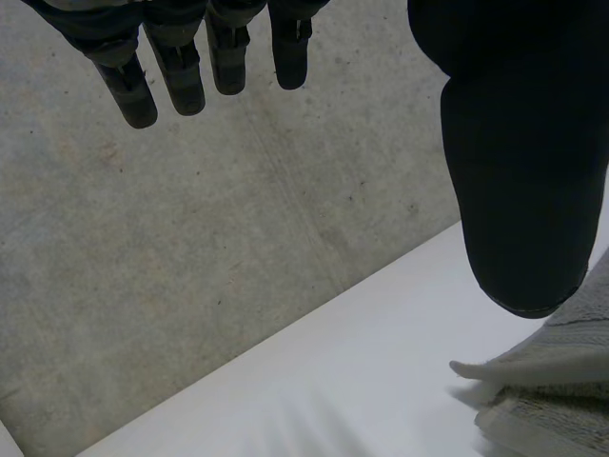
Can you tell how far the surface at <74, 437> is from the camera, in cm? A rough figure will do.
Around 59 cm
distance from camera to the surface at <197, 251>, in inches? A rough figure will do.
Around 26 in
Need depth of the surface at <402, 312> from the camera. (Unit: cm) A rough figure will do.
Around 55 cm
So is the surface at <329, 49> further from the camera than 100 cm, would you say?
No
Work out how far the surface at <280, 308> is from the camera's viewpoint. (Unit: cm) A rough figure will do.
Around 69 cm
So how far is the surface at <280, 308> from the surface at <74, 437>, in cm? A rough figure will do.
Around 38 cm
